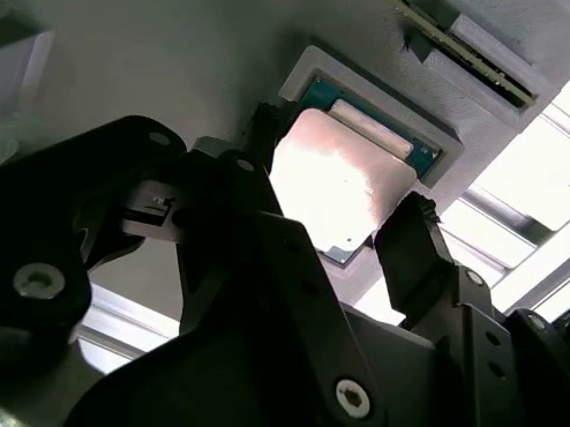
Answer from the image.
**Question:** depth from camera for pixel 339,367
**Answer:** In this image, the depth of pixel 339,367 is roughly 0.066 m.

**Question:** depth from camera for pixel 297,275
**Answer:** In this image, the depth of pixel 297,275 is roughly 0.080 m.

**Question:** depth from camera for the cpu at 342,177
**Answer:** In this image, the depth of the cpu at 342,177 is roughly 0.141 m.

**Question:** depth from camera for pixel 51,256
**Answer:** In this image, the depth of pixel 51,256 is roughly 0.069 m.

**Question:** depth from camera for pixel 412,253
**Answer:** In this image, the depth of pixel 412,253 is roughly 0.133 m.

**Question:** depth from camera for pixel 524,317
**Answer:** In this image, the depth of pixel 524,317 is roughly 0.105 m.

